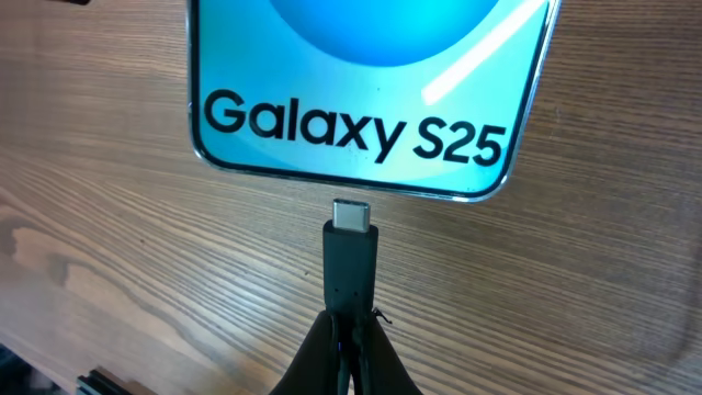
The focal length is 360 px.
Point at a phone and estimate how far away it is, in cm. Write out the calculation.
Position in the image: (366, 93)
Edges: (190, 100), (531, 100)
Apparent size = 531 - 190 = 341 px
True size ≈ 6.9 cm
Distance from the camera = focal length × true size / apparent size = 360 × 6.9 / 341 = 7.3 cm
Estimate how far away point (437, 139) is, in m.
0.07
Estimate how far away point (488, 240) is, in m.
0.23
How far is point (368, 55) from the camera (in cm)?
6.8
